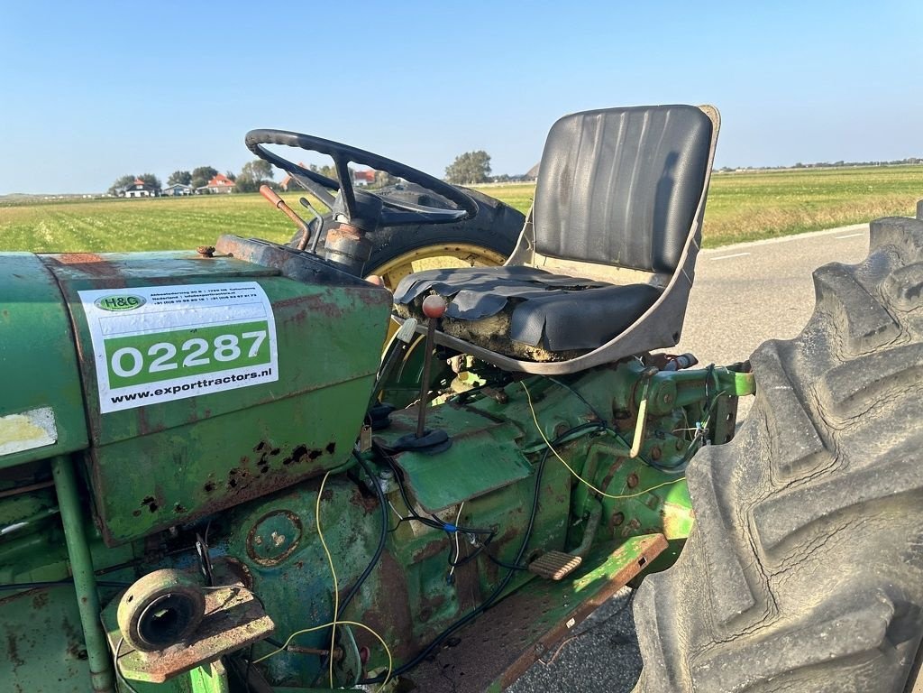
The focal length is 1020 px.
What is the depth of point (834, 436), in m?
1.478
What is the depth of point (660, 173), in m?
2.209
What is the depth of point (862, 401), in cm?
147.5
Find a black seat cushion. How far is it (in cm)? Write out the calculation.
Location: (529, 307)
Edge pixels: (394, 294), (640, 316)
Apparent span = √((640 - 394)² + (316 - 294)²) = 247 px
True span ≈ 49.7 cm
Distance from the camera = focal length × true span / apparent span = 1020 × 49.7 / 247 = 205.2 cm
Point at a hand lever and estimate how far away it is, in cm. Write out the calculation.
Location: (433, 318)
Edge pixels: (418, 436), (434, 294)
Apparent span = √((434 - 418)² + (436 - 294)²) = 143 px
True span ≈ 25.0 cm
Distance from the camera = focal length × true span / apparent span = 1020 × 25.0 / 143 = 178.3 cm
